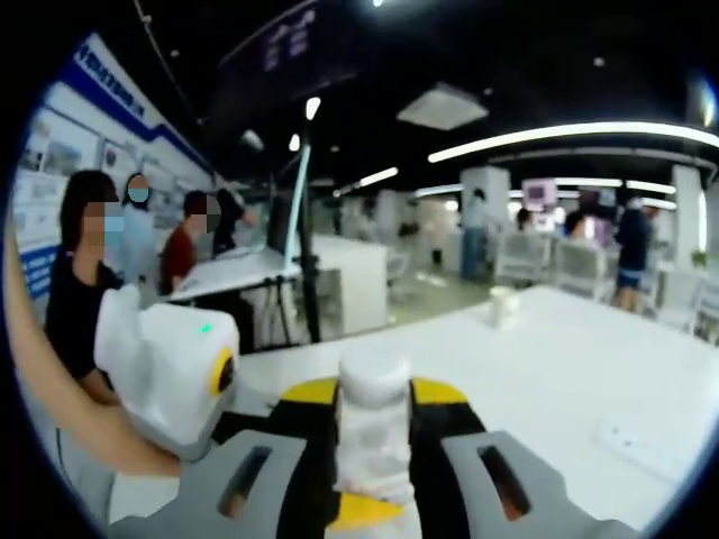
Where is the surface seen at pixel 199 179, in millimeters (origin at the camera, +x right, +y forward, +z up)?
(-3038, 3175, 1684)

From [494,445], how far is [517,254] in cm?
277.7

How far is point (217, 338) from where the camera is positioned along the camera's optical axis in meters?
0.094

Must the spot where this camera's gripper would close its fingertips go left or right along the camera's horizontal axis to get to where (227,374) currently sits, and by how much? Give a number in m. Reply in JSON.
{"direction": "left", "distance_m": 0.084}

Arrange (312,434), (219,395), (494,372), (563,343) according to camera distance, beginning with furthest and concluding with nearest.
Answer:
1. (563,343)
2. (494,372)
3. (219,395)
4. (312,434)

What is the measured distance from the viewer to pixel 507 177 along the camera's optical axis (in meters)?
4.612

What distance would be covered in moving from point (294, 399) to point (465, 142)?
4.902m

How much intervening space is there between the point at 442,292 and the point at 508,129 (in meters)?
3.001

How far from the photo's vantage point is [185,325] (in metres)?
0.089

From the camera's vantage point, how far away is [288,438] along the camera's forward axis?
58 millimetres

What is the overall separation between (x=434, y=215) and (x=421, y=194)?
0.645 meters

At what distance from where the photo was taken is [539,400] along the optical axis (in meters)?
0.244

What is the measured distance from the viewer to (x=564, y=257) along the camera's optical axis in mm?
1533

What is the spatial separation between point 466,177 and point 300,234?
5381 millimetres

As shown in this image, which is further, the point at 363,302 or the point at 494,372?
the point at 363,302

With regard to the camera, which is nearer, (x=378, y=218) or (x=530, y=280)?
(x=530, y=280)

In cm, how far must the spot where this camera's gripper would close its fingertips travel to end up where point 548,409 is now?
28.7

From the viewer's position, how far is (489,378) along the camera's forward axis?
320 mm

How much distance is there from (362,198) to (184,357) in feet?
16.757

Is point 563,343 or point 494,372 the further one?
point 563,343

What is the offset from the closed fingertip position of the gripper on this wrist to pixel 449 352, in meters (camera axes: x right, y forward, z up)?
(0.137, 0.285, -0.091)

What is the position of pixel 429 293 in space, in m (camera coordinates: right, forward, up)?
(0.786, 3.112, -0.263)

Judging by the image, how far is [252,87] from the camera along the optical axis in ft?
1.409

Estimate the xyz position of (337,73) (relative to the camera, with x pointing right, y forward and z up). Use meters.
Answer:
(-0.065, 0.338, 0.390)

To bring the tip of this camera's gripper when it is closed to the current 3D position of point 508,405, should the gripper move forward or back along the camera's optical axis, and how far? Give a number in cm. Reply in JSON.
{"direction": "forward", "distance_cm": 12.5}

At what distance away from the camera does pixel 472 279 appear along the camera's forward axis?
3314 mm

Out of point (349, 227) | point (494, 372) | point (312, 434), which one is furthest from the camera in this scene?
point (349, 227)
